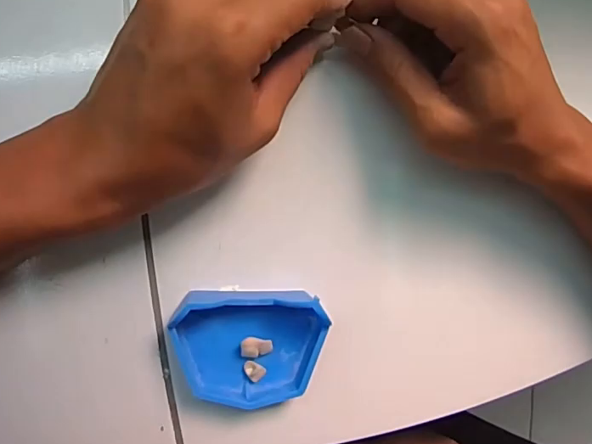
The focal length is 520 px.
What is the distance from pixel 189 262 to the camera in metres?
0.28

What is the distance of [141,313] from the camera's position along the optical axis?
274 millimetres

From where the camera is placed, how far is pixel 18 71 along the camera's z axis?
24.6 cm

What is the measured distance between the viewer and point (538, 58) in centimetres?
22.1

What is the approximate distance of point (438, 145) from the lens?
0.795ft

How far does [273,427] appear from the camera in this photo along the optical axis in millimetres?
296

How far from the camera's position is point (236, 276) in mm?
280

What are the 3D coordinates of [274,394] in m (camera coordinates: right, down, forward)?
(-0.010, 0.095, 0.276)

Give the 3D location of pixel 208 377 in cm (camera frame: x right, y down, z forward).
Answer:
(-4.6, 8.7, 27.7)

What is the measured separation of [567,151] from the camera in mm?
242

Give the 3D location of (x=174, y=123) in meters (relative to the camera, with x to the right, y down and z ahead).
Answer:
(-0.047, -0.037, 0.193)

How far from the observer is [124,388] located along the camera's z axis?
0.28 m
